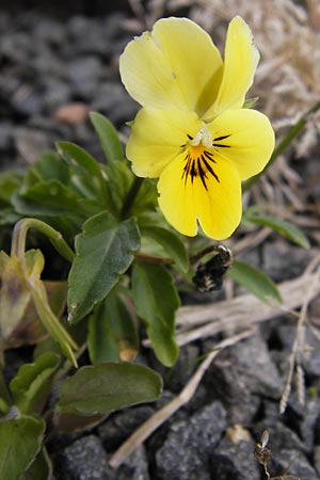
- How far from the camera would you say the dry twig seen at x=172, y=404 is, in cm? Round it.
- 23 cm or so.
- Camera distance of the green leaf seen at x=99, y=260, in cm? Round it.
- I'd estimate 21 cm.
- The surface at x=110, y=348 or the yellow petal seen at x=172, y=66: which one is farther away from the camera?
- It's the surface at x=110, y=348.
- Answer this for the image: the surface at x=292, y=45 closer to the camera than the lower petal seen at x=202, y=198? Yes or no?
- No
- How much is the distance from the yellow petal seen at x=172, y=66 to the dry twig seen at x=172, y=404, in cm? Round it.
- It comes to 7 cm.
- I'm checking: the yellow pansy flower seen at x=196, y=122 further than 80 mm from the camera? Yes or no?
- Yes
